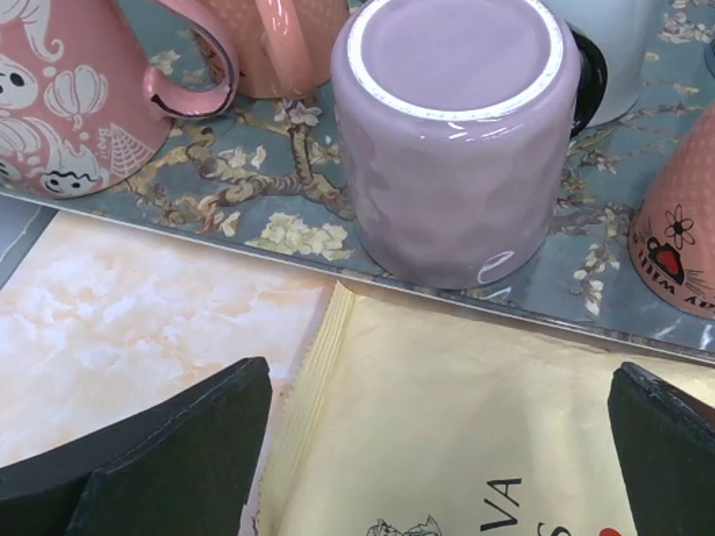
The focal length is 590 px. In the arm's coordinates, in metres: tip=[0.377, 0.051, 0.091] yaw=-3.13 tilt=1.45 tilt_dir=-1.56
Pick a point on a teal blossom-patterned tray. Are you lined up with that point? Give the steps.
Teal blossom-patterned tray: pixel (238, 188)
Spot straight below the gripper: (433, 444)
Gap right in the image ≈ -0.093 m
Gap up in the image ≈ 0.128 m
Image right, in the arm's axes = (cos(yaw), sin(yaw)) = (cos(-3.13), sin(-3.13)) = (-1.000, -0.012)
Image up, in the arm's axes = (-sin(yaw), cos(yaw)) = (0.012, -1.000)
Move = gap right * image right + gap up * image up = -0.093 * (-1.000, -0.012) + 0.128 * (0.012, -1.000) = (0.095, -0.127) m
Goal = tip + move = (0.377, 0.051) + (0.095, -0.127) = (0.472, -0.076) m
Length of the move = sqrt(0.095^2 + (-0.127)^2) = 0.159 m
Lined up (within 0.02 m)? 0.159 >= 0.02, so no
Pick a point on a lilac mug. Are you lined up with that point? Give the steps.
Lilac mug: pixel (469, 76)
Spot straight below the gripper: (433, 444)
Gap right in the image ≈ 0.011 m
Gap up in the image ≈ 0.096 m
Image right, in the arm's axes = (cos(yaw), sin(yaw)) = (cos(-3.13), sin(-3.13)) = (-1.000, -0.012)
Image up, in the arm's axes = (-sin(yaw), cos(yaw)) = (0.012, -1.000)
Move = gap right * image right + gap up * image up = 0.011 * (-1.000, -0.012) + 0.096 * (0.012, -1.000) = (-0.010, -0.096) m
Goal = tip + move = (0.377, 0.051) + (-0.010, -0.096) = (0.367, -0.045) m
Length of the move = sqrt((-0.010)^2 + (-0.096)^2) = 0.097 m
Lined up (within 0.02 m)? 0.097 >= 0.02, so no
